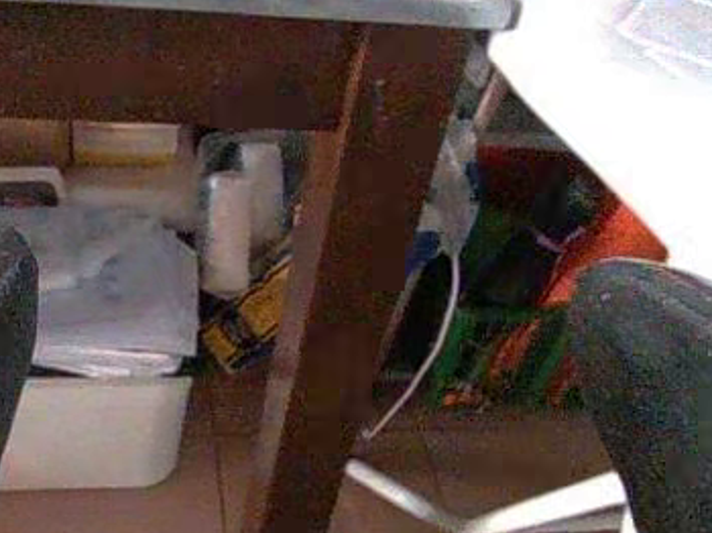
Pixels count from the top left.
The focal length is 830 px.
Which has the larger depth value, point column 149, row 141 or point column 165, row 49? Tell me briefly.
=> Probably point column 149, row 141.
Which of point column 700, row 88 and point column 202, row 175 is the camera farther from? Tell me briefly.
=> It's point column 202, row 175.
Depth reading at point column 509, row 234? Tell me briefly.
=> That's 97.2cm.
